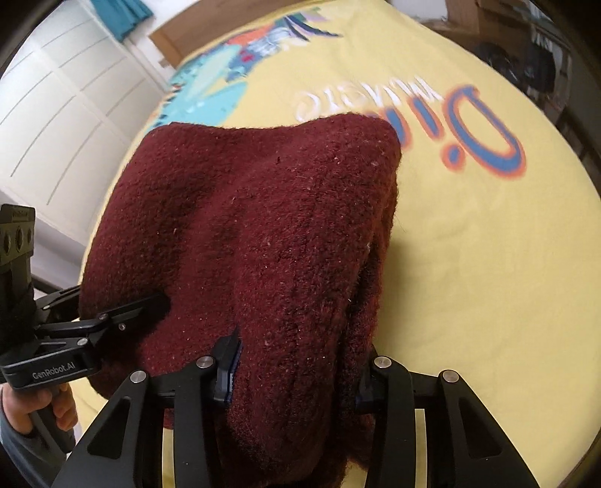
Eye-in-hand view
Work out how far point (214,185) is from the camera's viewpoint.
About 17.6 centimetres.
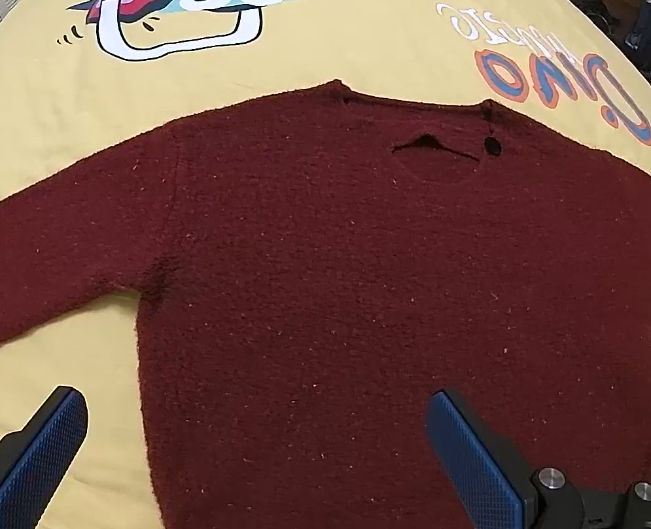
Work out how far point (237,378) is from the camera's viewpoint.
About 26.9 centimetres.
